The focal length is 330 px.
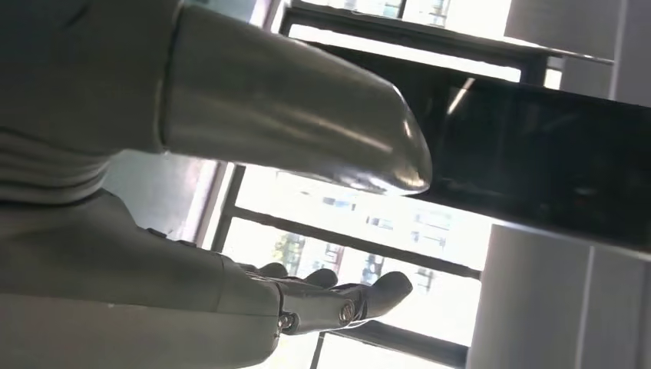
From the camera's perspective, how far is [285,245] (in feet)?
5.764

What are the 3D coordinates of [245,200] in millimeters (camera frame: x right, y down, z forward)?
(-442, 60, 1819)

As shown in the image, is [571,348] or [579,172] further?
[571,348]

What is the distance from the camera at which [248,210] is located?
1.813 meters

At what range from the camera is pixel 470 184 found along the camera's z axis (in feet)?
0.893

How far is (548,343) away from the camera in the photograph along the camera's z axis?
51.69 inches

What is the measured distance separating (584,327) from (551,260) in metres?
0.280

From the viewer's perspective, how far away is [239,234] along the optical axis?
5.876ft

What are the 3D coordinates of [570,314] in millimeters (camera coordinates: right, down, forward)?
(984, 502, 1318)

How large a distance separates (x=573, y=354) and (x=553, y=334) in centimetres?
10.2

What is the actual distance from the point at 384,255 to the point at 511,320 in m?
0.603

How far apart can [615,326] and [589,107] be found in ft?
4.960

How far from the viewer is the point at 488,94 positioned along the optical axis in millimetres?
284

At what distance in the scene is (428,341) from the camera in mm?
1518

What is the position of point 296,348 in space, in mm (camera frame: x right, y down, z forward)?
(-145, 796, 1647)

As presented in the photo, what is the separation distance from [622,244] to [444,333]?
146.8 cm

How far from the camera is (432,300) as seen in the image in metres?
1.575

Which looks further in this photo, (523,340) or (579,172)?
(523,340)

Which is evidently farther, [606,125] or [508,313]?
[508,313]

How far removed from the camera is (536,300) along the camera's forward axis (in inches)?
52.69

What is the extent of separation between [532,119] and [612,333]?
5.039 feet
